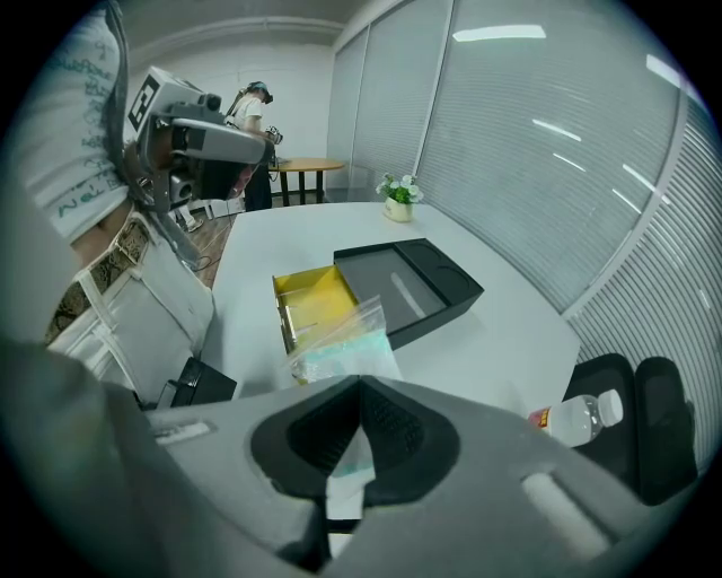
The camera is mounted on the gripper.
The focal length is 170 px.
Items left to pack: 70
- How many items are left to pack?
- There are 70 items left to pack.
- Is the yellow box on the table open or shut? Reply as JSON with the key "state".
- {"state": "open"}
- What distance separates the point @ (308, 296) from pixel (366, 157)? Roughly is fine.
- about 1694mm
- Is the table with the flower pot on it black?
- No, it's white.
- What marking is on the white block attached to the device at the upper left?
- It has a black and white square marker pattern.
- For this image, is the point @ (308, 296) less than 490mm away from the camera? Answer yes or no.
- yes
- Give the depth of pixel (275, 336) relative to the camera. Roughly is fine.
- about 274mm
